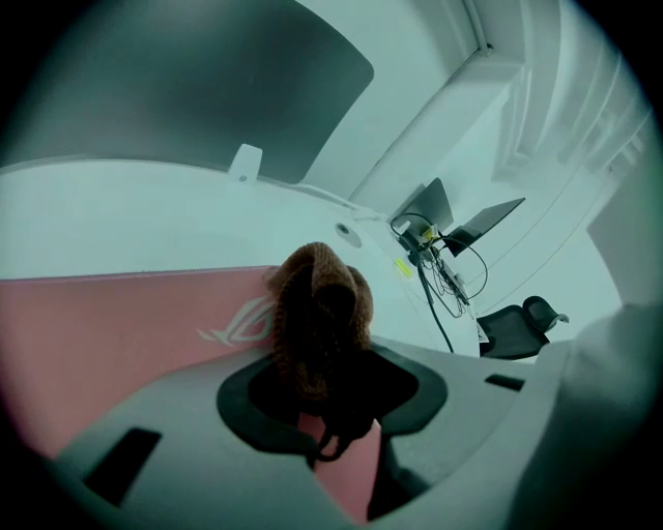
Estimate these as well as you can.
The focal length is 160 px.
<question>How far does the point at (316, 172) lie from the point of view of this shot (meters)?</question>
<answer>0.529 m</answer>
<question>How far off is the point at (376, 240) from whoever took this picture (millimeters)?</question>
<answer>368 mm</answer>
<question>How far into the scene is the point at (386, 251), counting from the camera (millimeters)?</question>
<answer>362 mm</answer>
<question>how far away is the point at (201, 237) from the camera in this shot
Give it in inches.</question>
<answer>4.7 in</answer>
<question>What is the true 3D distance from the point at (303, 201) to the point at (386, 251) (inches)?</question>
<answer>8.7 in</answer>
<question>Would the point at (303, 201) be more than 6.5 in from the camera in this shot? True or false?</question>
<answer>true</answer>
